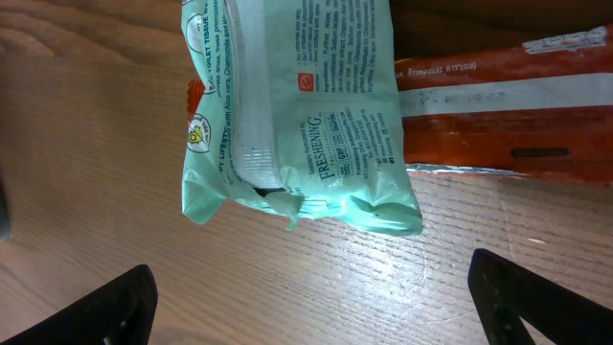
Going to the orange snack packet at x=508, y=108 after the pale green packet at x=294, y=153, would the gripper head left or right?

Right.

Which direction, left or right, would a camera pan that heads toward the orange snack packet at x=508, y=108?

Right.

